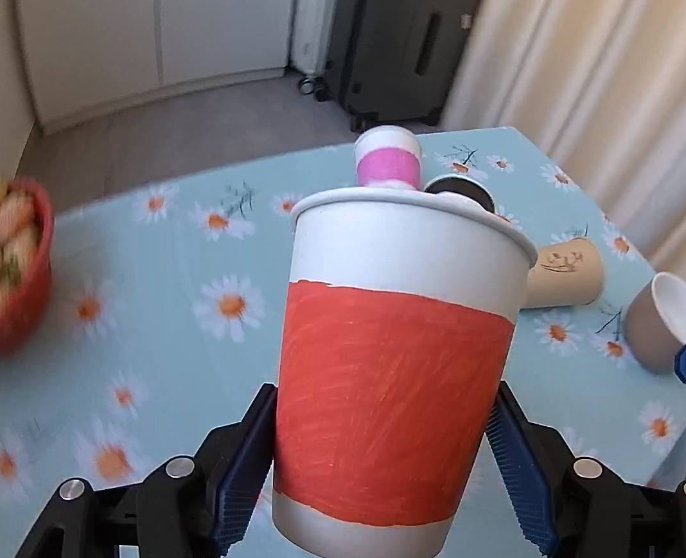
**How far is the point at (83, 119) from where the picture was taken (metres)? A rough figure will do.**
Somewhere near 1.21 metres.

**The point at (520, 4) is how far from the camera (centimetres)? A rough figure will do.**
Maybe 89 centimetres.

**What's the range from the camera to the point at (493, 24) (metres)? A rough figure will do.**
About 0.99 metres.

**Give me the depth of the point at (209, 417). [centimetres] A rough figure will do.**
27 centimetres, roughly.

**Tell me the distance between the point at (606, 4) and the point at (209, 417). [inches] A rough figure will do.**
My estimate is 46 inches.

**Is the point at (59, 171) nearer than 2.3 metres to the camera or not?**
yes

